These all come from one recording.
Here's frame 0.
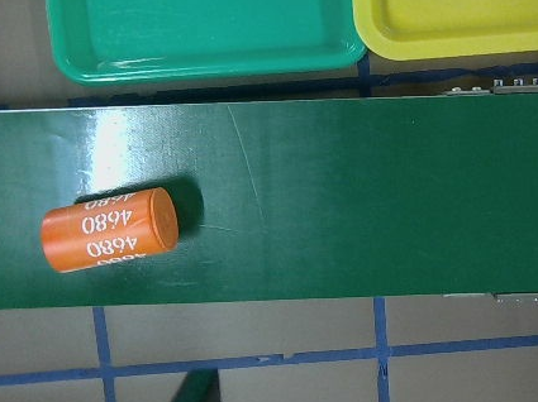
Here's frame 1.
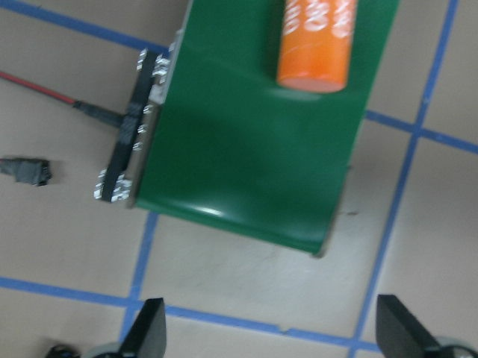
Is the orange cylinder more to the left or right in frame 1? Right.
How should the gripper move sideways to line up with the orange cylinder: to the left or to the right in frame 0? Left.
